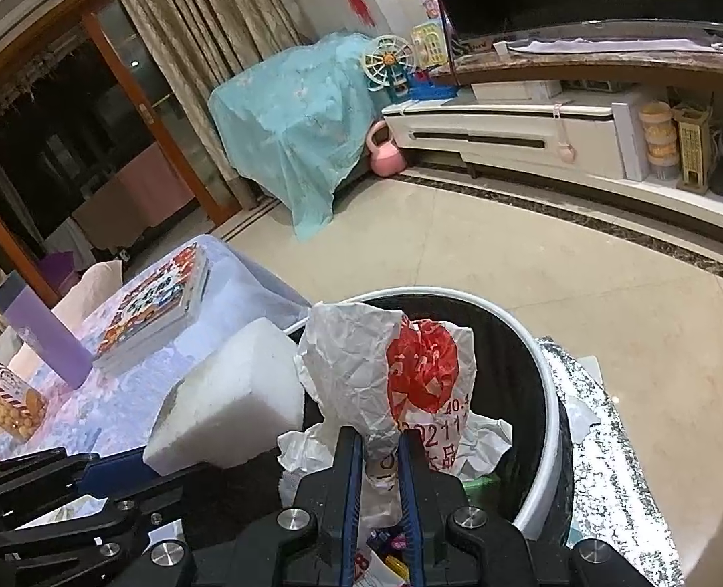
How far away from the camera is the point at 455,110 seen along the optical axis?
1.372 m

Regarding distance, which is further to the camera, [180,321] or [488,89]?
[488,89]

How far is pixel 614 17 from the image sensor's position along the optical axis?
0.780 m

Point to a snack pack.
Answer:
(8, 402)

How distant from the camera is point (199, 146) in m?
2.594

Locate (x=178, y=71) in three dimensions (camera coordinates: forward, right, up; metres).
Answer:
(2.162, -1.161, 1.439)

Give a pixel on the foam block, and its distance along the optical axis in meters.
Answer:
(232,402), 0.135 meters

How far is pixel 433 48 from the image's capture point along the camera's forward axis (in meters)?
1.460

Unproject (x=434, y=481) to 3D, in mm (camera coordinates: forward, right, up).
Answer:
(90, 17, -45)

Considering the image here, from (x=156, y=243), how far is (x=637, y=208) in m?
3.628

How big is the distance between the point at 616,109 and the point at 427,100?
2.943ft

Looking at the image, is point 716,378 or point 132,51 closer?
point 716,378

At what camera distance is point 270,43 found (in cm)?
239.9

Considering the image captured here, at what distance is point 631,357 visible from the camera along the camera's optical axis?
67.6cm

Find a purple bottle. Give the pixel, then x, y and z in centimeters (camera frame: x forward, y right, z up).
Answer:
(45,335), at (45.8, -45.1, -4.7)

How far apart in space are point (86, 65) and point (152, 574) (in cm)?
392.8

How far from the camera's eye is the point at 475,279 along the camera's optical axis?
3.605 ft

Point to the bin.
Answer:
(539,442)

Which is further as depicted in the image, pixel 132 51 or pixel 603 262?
pixel 132 51

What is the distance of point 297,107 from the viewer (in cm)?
183.0

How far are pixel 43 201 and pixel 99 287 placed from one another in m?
1.977
